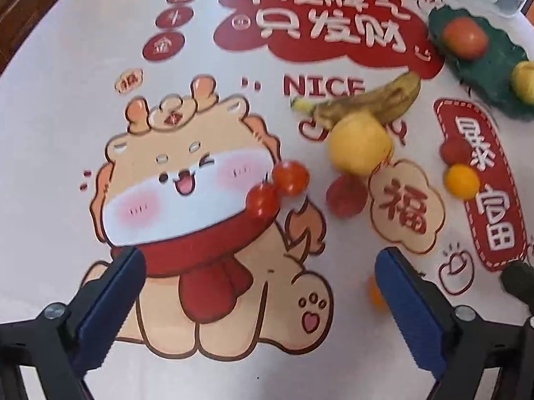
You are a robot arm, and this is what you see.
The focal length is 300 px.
Which object has the smaller footprint in reality, the yellow pear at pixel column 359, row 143 or the red tomato at pixel column 289, row 175? red tomato
Does the banana need to be pushed right or left to be horizontally centred in the photo? left
Toward the red tomato at pixel column 289, row 175 in the image: is the banana moved up or down? down
Horizontally, relative to the banana, is the dark green scalloped plate at pixel column 488, row 75 left or right in the picture? right
With the yellow pear as the goal, is the required motion of the dark green scalloped plate at pixel column 488, row 75 to the left or to the right in the image? left
